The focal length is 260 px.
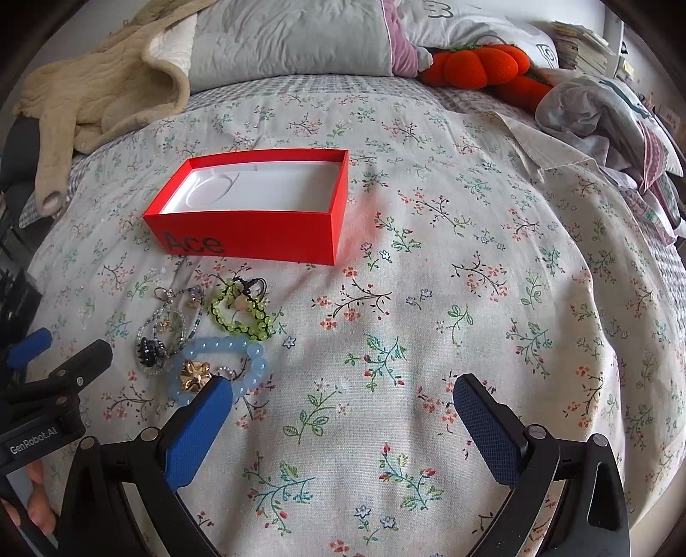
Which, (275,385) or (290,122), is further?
(290,122)

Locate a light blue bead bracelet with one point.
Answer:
(253,364)

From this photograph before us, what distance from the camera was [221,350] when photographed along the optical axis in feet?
0.576

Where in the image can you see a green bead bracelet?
[242, 315]

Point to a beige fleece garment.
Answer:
(99, 94)

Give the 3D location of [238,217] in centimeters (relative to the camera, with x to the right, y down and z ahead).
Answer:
(-7.6, -6.2, 17.4)

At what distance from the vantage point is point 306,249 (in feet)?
0.658

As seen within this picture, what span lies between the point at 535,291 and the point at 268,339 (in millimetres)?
234

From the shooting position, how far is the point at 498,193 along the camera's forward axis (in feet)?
0.866

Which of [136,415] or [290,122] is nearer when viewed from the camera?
[136,415]

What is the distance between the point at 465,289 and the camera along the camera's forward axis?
201mm

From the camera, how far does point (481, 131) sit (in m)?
0.352

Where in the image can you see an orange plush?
[479,64]

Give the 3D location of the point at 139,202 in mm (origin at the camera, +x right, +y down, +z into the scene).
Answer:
(-298, -146, 278)

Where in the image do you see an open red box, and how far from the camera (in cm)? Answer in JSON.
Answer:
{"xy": [253, 232], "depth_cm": 18.8}

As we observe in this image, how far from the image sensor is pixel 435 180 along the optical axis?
0.893 ft

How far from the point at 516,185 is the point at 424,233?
7.37 inches

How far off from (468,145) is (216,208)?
0.381 m

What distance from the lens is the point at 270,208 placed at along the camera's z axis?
20.1 centimetres

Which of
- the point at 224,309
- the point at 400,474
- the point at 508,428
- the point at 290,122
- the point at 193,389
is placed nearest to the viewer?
the point at 508,428

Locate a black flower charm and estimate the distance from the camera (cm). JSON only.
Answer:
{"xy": [150, 349], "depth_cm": 17.2}

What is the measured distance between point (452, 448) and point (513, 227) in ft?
0.763

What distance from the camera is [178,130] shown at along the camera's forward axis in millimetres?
355
